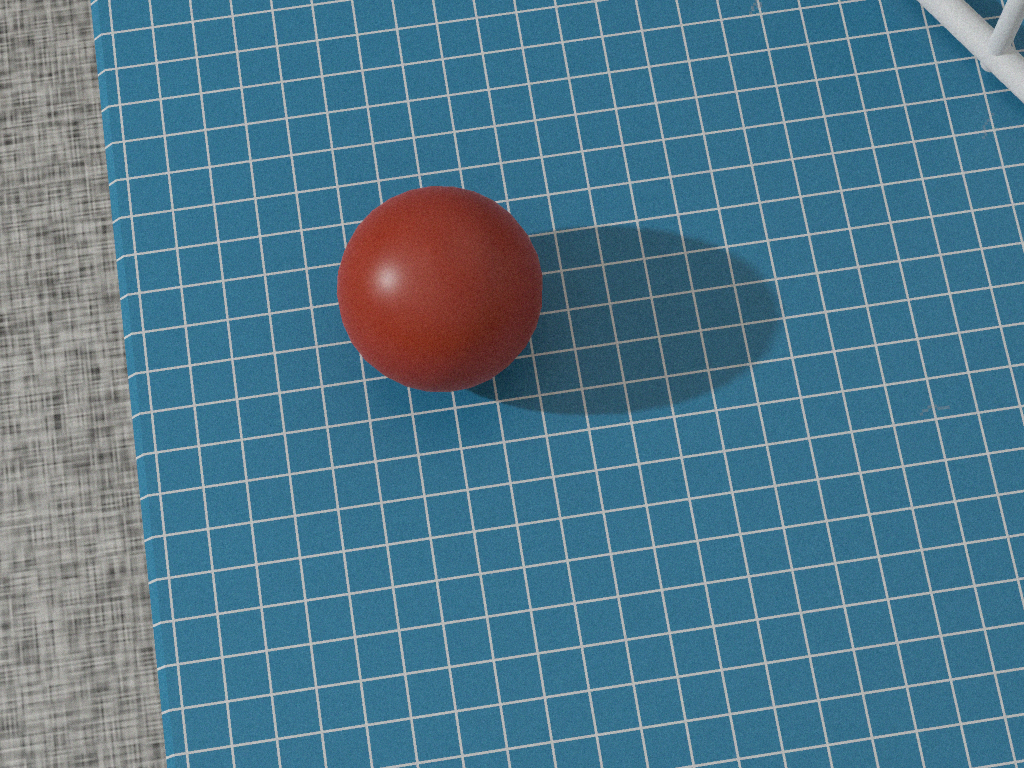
distance from the ball at pixel <440, 288> to pixel <619, 79> (millimetres):
87
depth of the ball at pixel <440, 288> (millimetres):
401
distance camera to pixel <368, 317> (millimetres):
407
greater camera distance (pixel <469, 344>, pixel <1, 346>):
pixel <1, 346>
